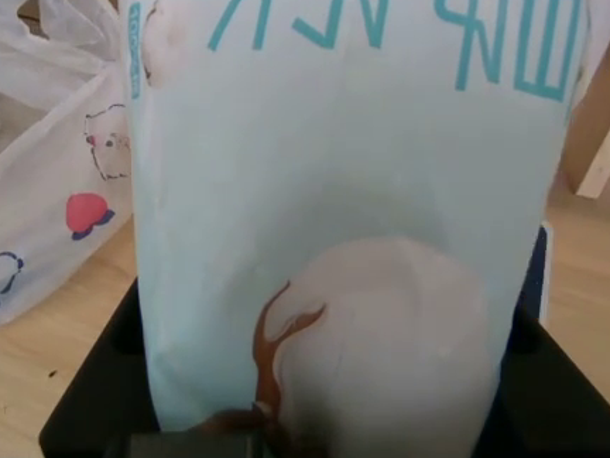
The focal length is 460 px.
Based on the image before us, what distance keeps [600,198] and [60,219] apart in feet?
1.42

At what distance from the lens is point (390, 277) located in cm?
6.5

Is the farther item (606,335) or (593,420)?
(606,335)

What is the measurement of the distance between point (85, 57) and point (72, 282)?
0.520ft

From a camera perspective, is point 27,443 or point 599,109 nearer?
point 27,443

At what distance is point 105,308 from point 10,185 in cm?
9.3

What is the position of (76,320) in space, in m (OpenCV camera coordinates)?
(-0.128, 0.051, 0.250)

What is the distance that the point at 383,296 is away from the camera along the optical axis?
6.6 cm

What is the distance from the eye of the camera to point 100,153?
284 millimetres

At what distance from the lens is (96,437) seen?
0.07m

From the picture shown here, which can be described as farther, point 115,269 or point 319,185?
point 115,269

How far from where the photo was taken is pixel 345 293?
0.216 feet

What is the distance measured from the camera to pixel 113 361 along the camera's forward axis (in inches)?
3.13

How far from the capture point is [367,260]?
0.07 metres

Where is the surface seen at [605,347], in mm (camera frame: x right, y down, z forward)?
(171, 68, 274)

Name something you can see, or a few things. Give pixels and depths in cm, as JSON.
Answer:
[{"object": "tissue pack", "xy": [349, 204], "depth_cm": 6.3}]

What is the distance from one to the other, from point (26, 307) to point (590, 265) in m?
0.37

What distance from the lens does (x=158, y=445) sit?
0.199 feet
